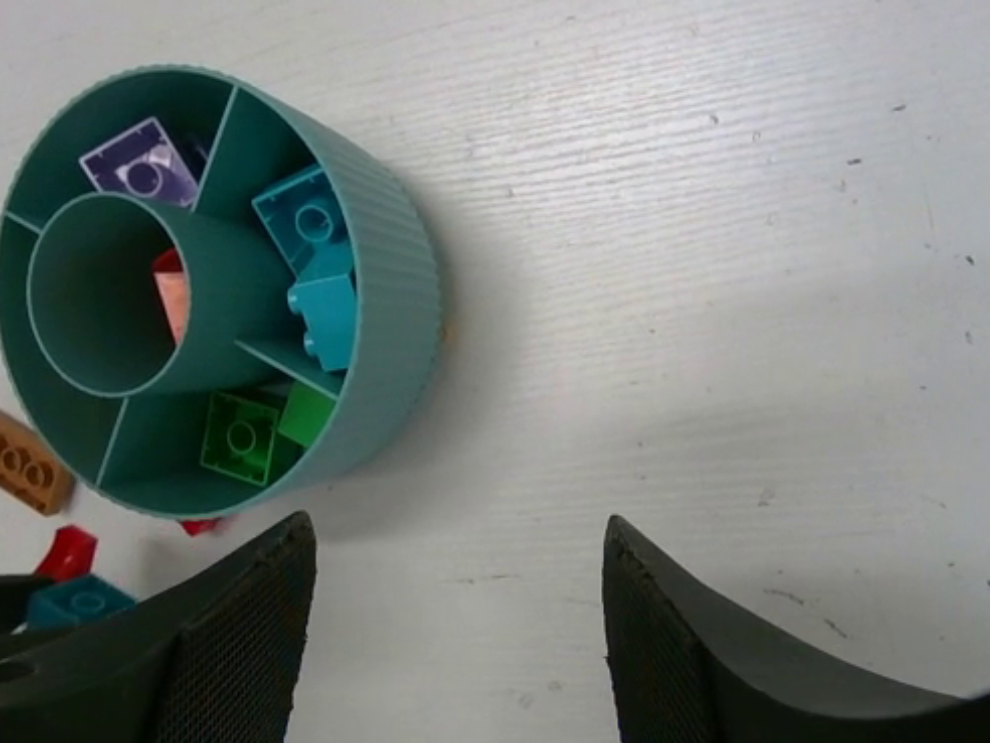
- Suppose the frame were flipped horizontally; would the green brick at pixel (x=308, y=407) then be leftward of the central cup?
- yes
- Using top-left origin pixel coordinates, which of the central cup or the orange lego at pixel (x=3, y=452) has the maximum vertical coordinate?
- the orange lego
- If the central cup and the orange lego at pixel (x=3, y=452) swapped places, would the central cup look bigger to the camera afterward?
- no
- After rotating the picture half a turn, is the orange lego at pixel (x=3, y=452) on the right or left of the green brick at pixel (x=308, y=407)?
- right
